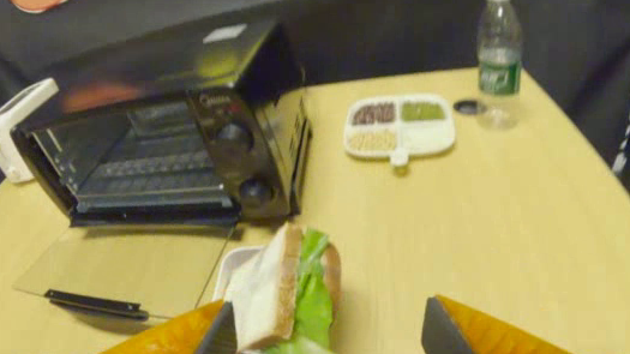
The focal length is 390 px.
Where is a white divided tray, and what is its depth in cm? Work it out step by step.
Position in the image: (384, 137)
Opposite edges: (343, 134), (454, 126)
Size in the image = √((454 − 343)² + (134 − 126)²) = 111 px
Physical size ≈ 16.0 cm
Depth = focal length × physical size / size in the image = 390 × 16.0 / 111 = 56.2 cm
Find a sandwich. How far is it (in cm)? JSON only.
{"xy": [283, 283], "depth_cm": 24.2}
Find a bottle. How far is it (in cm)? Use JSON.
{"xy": [496, 23], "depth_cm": 44.0}
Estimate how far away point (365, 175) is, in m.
0.49
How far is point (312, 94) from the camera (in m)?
0.74
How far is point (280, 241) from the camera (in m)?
0.28
